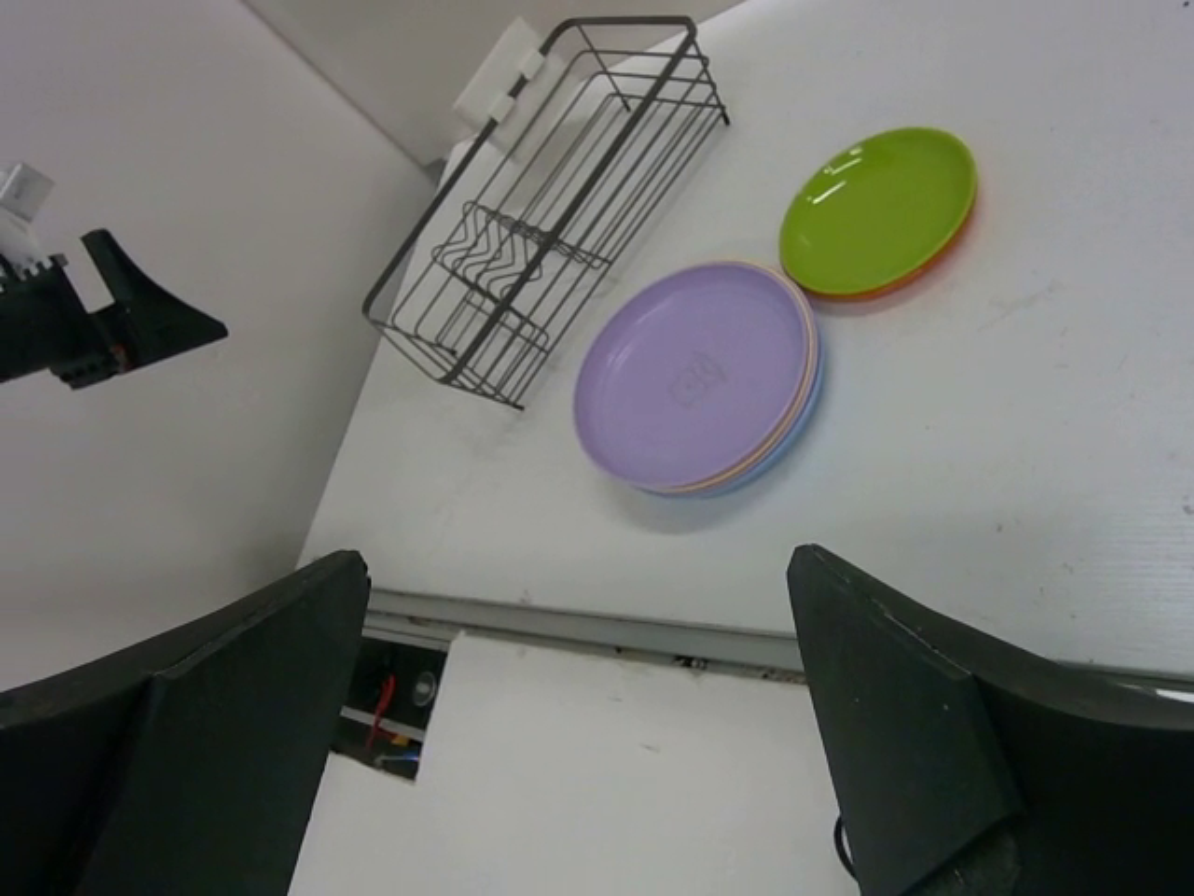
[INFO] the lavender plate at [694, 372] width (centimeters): 20.3
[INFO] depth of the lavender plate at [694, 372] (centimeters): 60.5
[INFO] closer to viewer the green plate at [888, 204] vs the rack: green plate
